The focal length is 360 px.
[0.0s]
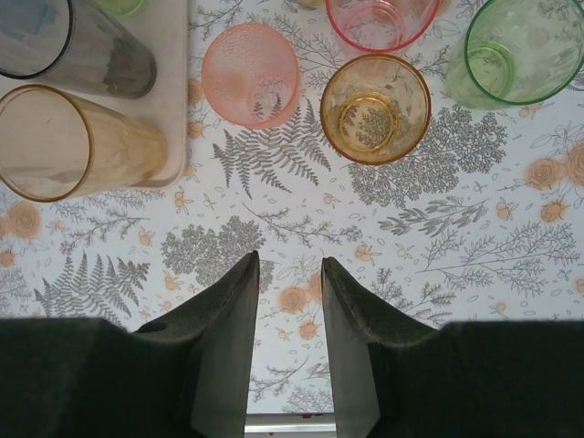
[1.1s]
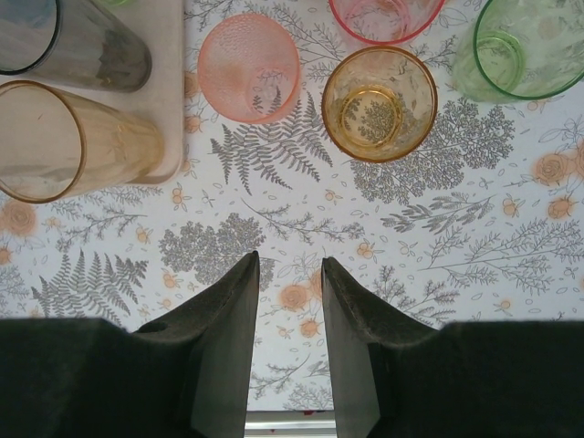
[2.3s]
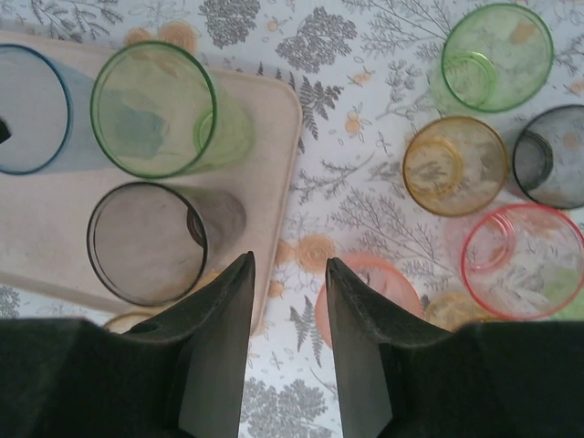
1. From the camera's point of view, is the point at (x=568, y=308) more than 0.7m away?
Nope.
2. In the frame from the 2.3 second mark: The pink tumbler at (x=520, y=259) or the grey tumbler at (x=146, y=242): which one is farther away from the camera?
The pink tumbler.
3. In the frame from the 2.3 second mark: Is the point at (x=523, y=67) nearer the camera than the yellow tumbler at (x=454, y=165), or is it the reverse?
The point at (x=523, y=67).
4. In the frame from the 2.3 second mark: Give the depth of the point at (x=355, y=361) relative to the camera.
0.078m.
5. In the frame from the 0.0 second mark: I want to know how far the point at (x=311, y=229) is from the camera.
0.382m.
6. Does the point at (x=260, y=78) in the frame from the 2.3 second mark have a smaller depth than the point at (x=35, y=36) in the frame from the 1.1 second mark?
Nope.
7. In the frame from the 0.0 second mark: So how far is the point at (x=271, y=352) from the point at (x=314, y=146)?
0.234m.
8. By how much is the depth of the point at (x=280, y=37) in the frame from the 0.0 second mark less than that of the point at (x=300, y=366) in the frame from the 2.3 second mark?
0.108m.
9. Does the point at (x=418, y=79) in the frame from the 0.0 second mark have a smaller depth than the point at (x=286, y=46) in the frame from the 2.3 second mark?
Yep.
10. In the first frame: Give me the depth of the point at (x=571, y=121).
0.338m.
